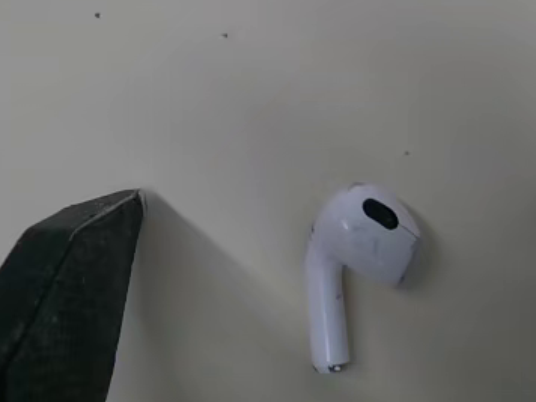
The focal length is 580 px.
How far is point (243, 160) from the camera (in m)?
0.11
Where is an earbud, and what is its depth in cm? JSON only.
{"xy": [365, 231], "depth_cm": 10.1}
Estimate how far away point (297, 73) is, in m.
0.11
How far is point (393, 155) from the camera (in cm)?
10.7
